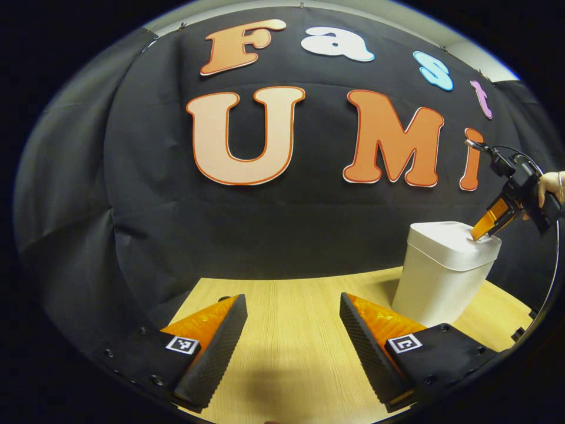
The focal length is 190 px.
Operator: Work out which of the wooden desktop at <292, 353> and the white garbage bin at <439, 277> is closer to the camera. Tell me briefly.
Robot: Pretty sure it's the white garbage bin.
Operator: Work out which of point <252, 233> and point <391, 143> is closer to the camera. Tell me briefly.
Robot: Pretty sure it's point <391, 143>.
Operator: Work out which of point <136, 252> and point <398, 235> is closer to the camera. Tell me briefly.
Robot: Pretty sure it's point <136, 252>.
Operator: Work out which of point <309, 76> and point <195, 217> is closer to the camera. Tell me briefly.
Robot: Pretty sure it's point <309, 76>.
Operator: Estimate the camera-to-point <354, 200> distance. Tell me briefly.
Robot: I'd estimate 52.9 cm.
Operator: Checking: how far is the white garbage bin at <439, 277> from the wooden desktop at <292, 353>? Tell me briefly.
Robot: 39.1 cm
